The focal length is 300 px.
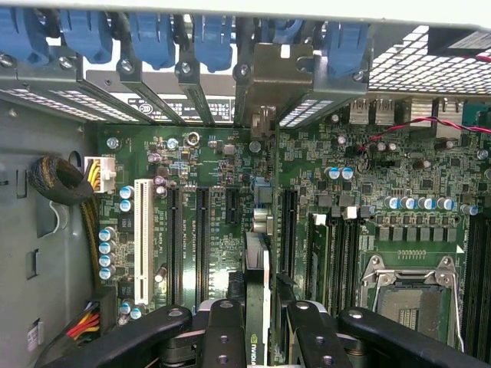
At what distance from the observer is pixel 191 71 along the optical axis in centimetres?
10.4

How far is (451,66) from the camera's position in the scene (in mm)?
136

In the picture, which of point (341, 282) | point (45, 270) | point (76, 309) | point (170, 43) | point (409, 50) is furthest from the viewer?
point (341, 282)

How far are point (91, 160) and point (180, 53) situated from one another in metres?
0.118

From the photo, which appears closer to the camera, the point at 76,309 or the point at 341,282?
the point at 76,309

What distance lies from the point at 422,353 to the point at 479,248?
199 mm

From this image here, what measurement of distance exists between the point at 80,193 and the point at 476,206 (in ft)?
0.888

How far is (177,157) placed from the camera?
0.702ft

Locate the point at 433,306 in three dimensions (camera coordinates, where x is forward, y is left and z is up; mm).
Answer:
(228, -144, -91)

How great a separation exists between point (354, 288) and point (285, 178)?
0.097m

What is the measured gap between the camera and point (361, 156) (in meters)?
0.218

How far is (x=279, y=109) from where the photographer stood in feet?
0.473

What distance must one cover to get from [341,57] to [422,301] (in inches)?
8.32

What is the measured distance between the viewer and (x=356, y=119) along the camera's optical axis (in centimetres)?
20.2

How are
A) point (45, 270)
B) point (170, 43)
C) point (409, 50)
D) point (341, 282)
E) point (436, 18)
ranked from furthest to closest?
point (341, 282)
point (45, 270)
point (409, 50)
point (170, 43)
point (436, 18)

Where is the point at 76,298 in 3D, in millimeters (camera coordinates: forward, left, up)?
(198, 112, -74)

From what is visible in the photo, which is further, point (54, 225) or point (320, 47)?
point (54, 225)

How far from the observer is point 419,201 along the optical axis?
0.223 metres

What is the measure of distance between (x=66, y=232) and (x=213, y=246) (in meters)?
0.095

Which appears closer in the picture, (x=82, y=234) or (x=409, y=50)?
(x=409, y=50)

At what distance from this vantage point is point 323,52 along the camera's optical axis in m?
0.102

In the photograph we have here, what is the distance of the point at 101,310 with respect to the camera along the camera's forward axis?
197 millimetres

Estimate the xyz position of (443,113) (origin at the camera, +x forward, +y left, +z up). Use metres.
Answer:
(0.190, -0.127, 0.047)
